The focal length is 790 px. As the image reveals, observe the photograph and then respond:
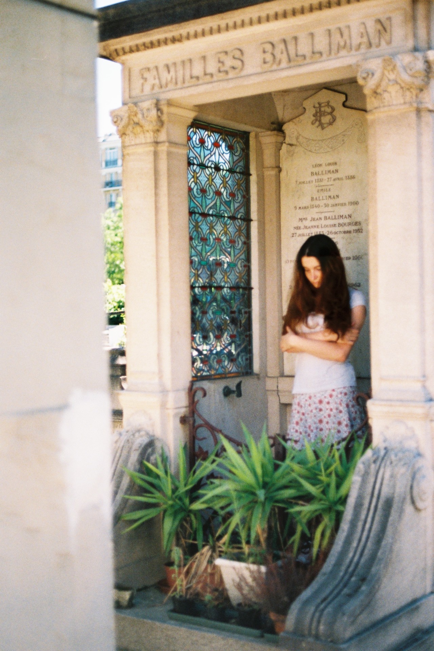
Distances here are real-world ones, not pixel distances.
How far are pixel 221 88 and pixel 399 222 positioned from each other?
159cm

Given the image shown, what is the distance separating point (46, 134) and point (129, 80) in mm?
4206

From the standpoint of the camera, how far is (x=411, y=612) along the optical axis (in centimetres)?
423

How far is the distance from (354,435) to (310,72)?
90.0 inches

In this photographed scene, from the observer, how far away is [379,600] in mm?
3980

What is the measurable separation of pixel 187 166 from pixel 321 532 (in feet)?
9.41

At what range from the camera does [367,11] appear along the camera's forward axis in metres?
4.64

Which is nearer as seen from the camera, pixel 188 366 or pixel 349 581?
pixel 349 581

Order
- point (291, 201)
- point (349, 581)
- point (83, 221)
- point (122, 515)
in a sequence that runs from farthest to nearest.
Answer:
point (291, 201)
point (122, 515)
point (349, 581)
point (83, 221)

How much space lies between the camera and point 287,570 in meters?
4.26

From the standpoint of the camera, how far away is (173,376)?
18.4ft

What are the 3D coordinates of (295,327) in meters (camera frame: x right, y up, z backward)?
(0.54, -0.01, -5.44)

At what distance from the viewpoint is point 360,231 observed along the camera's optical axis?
237 inches

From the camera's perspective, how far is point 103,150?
7206 centimetres

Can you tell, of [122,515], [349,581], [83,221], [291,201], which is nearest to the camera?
[83,221]

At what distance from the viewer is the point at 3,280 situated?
5.44ft

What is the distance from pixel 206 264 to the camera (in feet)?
20.1

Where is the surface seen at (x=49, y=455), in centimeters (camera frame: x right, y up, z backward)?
(-36, -28, -168)

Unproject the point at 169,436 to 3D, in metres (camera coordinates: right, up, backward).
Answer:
(-0.33, -0.78, -5.56)

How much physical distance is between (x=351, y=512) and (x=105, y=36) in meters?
3.67

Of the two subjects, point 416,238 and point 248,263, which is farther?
point 248,263

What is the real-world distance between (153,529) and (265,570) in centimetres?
127

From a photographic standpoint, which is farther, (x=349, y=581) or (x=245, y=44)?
(x=245, y=44)
